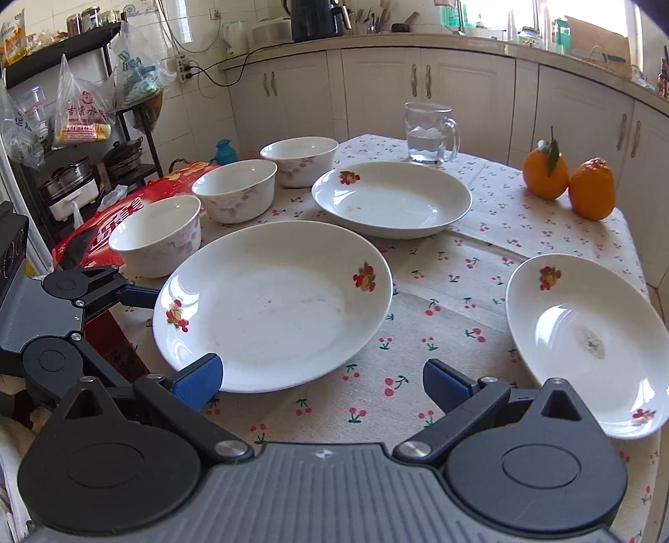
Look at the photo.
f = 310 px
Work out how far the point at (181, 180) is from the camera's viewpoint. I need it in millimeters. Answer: Somewhere near 604 millimeters.
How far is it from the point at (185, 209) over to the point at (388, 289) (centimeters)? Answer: Somewhere around 24.8 centimeters.
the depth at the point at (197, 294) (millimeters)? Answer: Approximately 255 millimeters.
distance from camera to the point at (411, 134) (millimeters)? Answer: Roughly 453 millimeters from the viewpoint.
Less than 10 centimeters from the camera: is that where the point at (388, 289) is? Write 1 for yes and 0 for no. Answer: 0
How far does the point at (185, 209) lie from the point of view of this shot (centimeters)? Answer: The depth is 32.2 centimeters.
